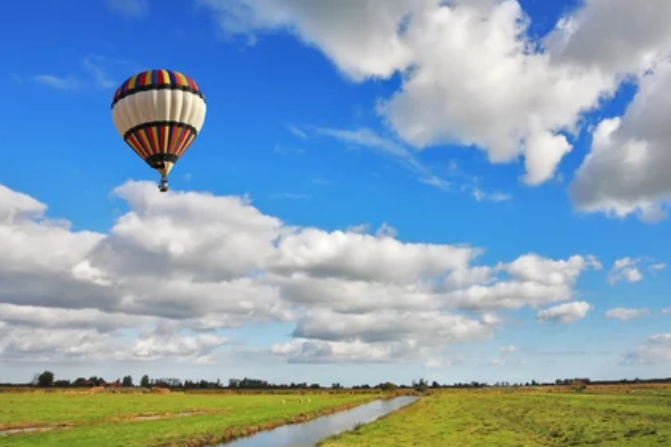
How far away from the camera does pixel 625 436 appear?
3830 cm

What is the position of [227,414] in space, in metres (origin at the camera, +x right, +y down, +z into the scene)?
(-14.51, 25.76, 70.96)

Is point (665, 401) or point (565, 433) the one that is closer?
point (565, 433)

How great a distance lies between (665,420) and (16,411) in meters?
73.9

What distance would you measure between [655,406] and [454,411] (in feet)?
81.2

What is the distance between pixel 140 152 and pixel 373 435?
30392mm

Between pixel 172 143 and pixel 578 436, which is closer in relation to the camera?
pixel 172 143

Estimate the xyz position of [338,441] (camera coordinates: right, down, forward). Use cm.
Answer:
(26, 1762, 4231)

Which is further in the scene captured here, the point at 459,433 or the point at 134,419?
the point at 134,419

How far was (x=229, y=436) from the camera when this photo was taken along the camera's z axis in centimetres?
4974

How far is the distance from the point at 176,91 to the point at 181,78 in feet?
4.27

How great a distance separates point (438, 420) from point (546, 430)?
624 inches

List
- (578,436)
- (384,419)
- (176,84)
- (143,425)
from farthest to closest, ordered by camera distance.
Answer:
(384,419) > (143,425) > (578,436) > (176,84)

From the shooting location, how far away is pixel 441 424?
53871mm

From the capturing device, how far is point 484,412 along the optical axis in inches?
2642

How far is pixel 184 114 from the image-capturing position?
31368 millimetres

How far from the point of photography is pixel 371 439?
42.1 m

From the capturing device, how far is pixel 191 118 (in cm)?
3189

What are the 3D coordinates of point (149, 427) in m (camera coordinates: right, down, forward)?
(-18.32, 20.15, 52.13)

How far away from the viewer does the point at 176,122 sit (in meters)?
31.2

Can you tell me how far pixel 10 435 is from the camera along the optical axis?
43708 mm

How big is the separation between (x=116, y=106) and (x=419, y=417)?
50161 millimetres

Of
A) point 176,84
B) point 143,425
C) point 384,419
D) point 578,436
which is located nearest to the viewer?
point 176,84
